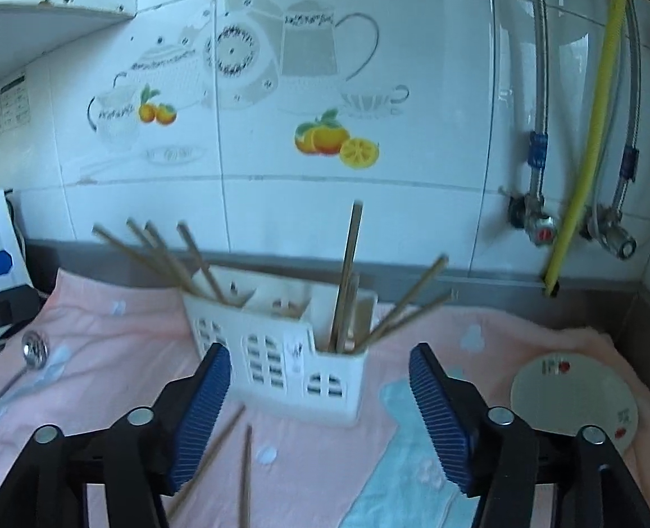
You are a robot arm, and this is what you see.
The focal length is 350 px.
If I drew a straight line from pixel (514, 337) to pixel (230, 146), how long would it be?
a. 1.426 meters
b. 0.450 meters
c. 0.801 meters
b. 0.450 meters
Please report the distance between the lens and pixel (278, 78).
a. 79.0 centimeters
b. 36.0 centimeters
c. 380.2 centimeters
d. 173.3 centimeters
b. 36.0 centimeters
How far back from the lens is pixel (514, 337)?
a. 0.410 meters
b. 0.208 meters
a. 0.410 meters
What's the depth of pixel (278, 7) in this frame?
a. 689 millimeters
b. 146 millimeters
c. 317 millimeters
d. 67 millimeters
c. 317 millimeters
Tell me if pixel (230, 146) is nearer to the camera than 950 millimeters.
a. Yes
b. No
a. Yes
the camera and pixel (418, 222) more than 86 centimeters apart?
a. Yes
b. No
b. No
